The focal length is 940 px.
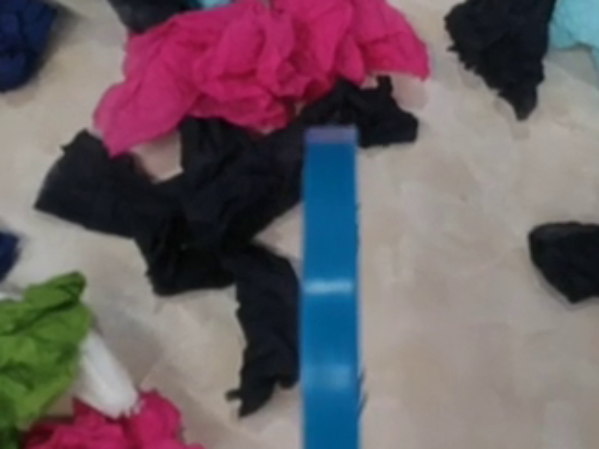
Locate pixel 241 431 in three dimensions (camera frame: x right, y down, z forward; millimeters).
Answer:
(-18, 62, 281)

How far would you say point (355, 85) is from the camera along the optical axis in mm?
316

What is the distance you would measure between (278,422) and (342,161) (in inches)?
6.38

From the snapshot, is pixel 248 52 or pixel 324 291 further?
pixel 248 52

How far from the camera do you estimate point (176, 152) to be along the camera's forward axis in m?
0.319

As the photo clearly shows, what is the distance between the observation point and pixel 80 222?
30.2cm

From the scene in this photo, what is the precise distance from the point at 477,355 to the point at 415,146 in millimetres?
78

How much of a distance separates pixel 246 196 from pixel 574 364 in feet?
0.395

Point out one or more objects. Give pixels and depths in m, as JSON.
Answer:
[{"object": "scraps", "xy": [261, 52], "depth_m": 0.303}]

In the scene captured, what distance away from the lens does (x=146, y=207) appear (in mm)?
303

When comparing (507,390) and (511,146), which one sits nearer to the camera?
(507,390)

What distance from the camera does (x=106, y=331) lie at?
28.9cm

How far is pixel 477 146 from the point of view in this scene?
33.3 centimetres

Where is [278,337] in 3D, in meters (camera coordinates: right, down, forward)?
(-0.006, 0.033, 0.276)

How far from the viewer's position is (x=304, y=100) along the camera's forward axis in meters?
0.311

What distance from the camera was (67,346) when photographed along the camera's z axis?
0.255 metres

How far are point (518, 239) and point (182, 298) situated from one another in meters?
0.116

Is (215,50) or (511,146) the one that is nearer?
(215,50)
